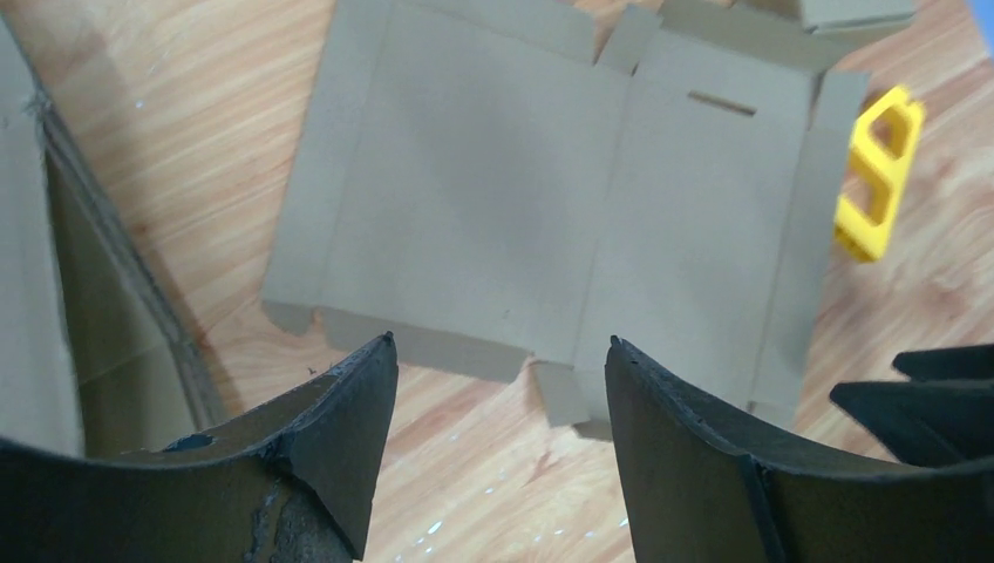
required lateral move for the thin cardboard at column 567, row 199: right
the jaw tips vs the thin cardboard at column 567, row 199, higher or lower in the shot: lower
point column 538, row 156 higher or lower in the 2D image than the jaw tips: higher
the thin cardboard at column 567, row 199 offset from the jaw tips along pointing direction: 16.9 centimetres
